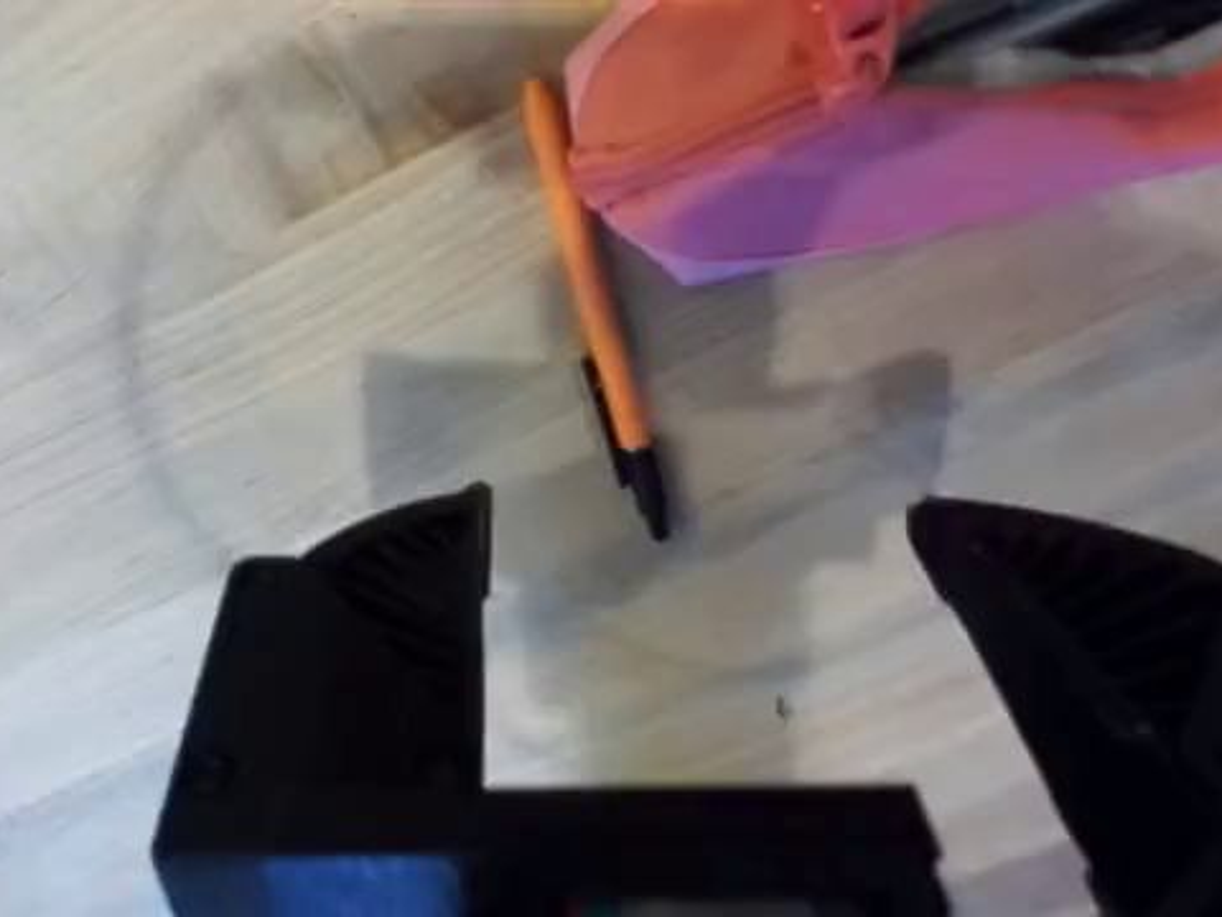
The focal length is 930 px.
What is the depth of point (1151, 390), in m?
0.300
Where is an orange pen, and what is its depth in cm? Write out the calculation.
Location: (609, 370)
Edge pixels: (529, 83), (655, 539)
Size in pixels = √((655 − 529)² + (539 − 83)²) = 473 px
Actual size ≈ 14.6 cm
Depth = focal length × actual size / size in pixels = 930 × 14.6 / 473 = 28.7 cm
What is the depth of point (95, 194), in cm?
28.3
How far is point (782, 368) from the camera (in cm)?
29.7
